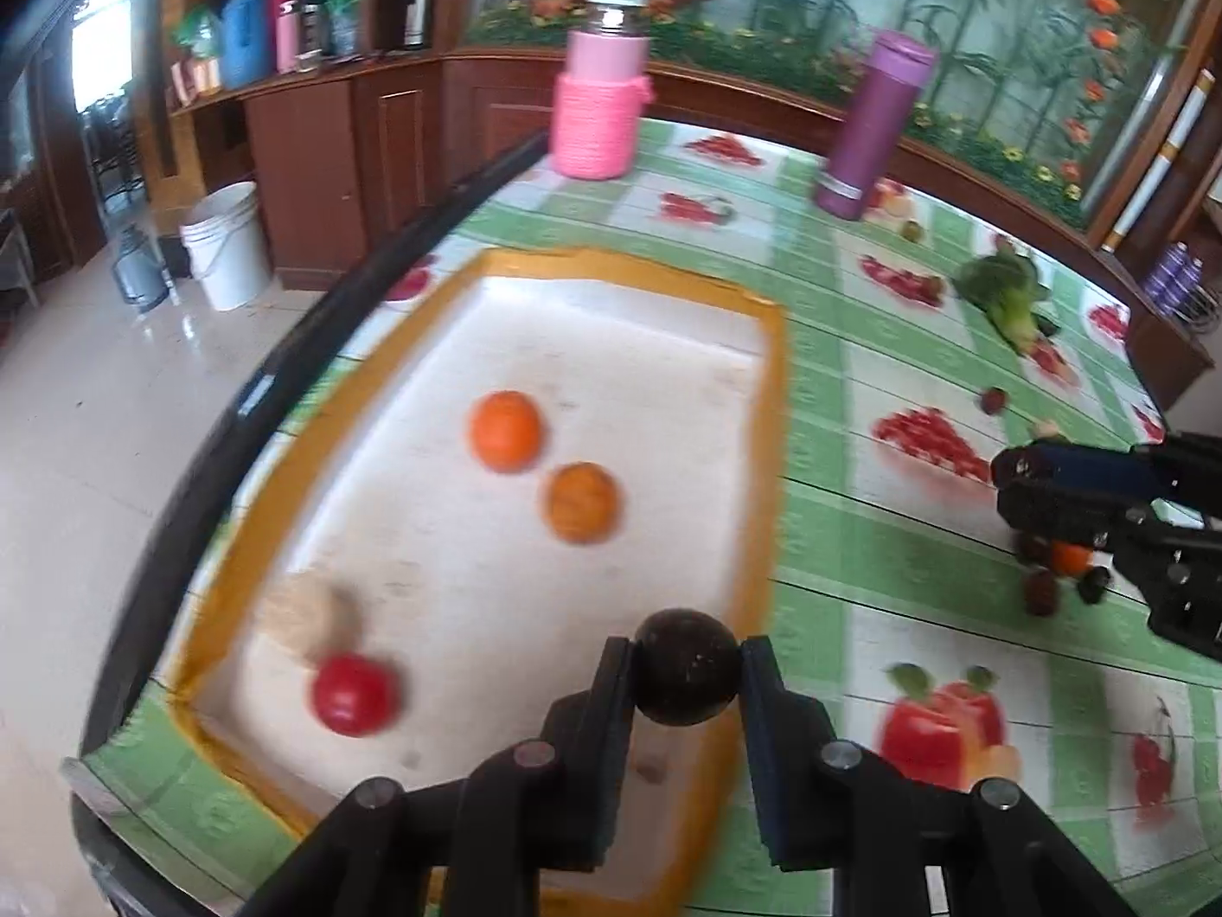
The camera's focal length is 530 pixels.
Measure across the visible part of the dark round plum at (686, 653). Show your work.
True span: about 2.7 cm
Opposite edges: (686, 608), (686, 727)
Span in pixels = 727 - 608 = 119 px
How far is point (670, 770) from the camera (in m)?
0.172
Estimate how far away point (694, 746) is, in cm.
17.9
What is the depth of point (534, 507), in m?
0.221
